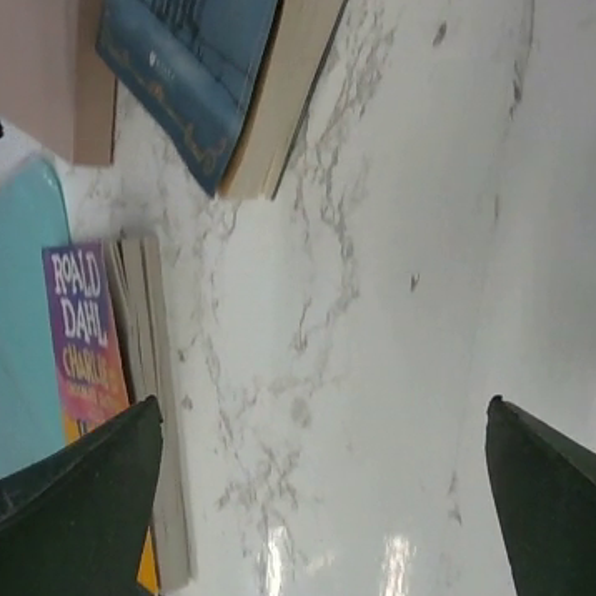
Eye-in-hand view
Query: How far does the TCP still need to travel forward to reach the level of the yellow-purple Roald Dahl book in meters?
Result: Roughly 0.147 m ahead of the tips.
Query: For alignment with the yellow-purple Roald Dahl book, what lateral step should the arm take in meters?
Result: For the yellow-purple Roald Dahl book: 0.140 m left.
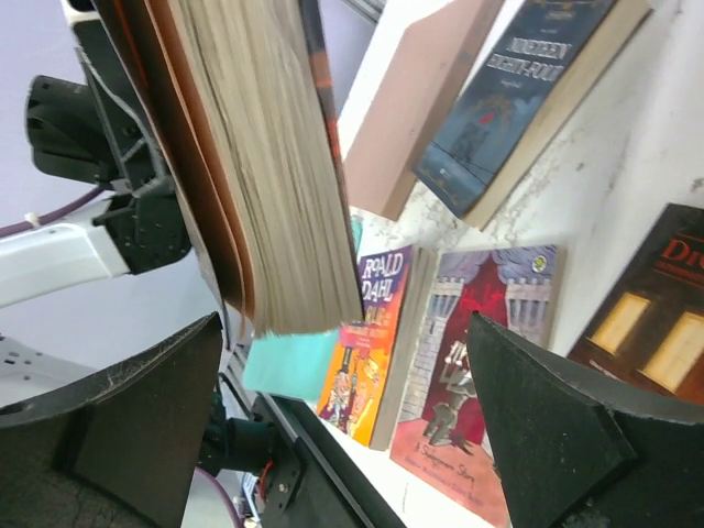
Query: How far does the TCP still need to travel forward to reach the level of the dark cover located at (548, 32) in meters?
Result: Roughly 0.323 m ahead of the tips.
Query: For alignment with the dark cover located at (548, 32), what lateral step should the arm take in meters?
Result: For the dark cover located at (548, 32): 0.181 m right.
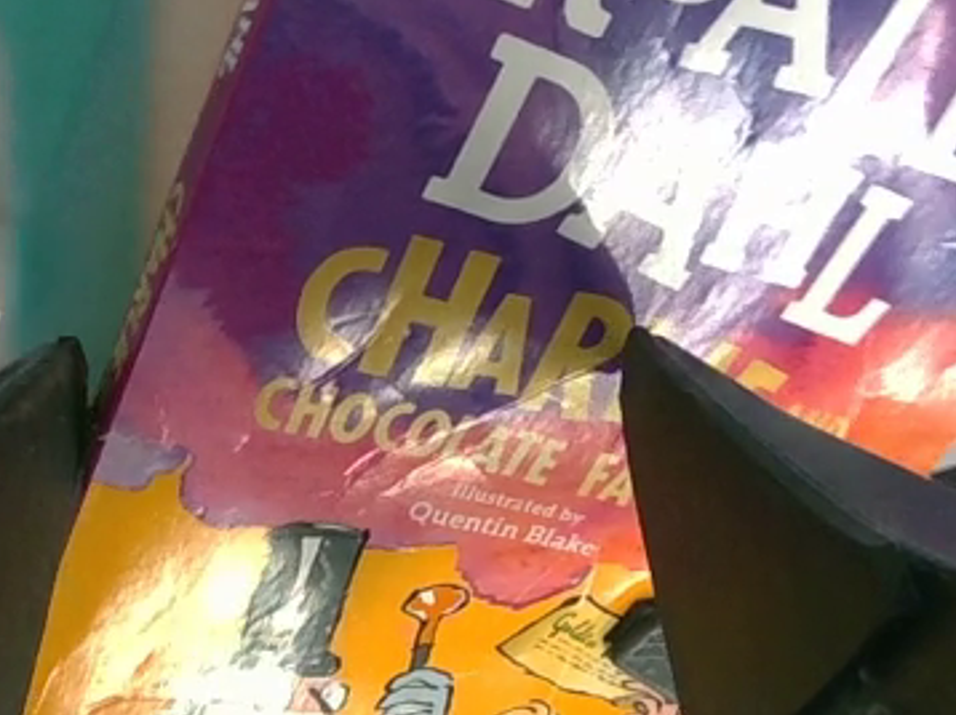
Query: How far does the TCP still need to travel forward to reach the level of the yellow-purple Roald Dahl book in meters?
Result: Roughly 0.018 m ahead of the tips.
Query: For alignment with the yellow-purple Roald Dahl book, what lateral step should the arm take in meters?
Result: For the yellow-purple Roald Dahl book: 0.030 m right.
